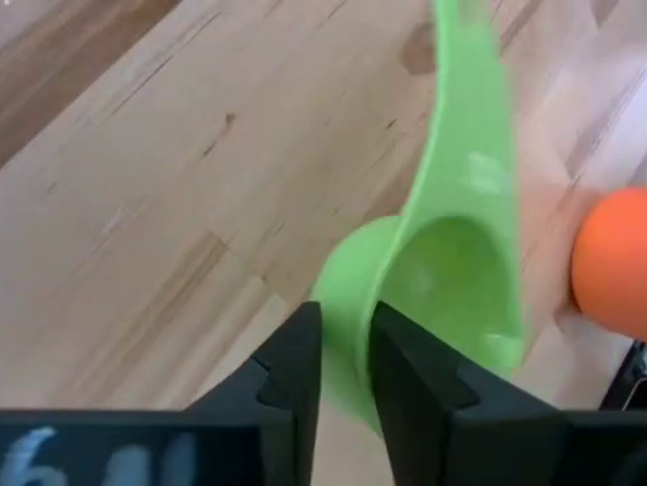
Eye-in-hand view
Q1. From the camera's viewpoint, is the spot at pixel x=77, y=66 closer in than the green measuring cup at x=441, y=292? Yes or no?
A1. yes

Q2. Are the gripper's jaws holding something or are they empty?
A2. The jaws are closed around the rim of a scoop-like object.

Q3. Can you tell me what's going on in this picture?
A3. A black gripper is grasping a light green scoop-like cup with a handle above a wooden surface, with a rounded orange object partly in view on the right.

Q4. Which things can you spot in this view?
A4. I can see a green scoop or measuring cup, part of a rounded orange object, black gripper jaws and a wooden surface.

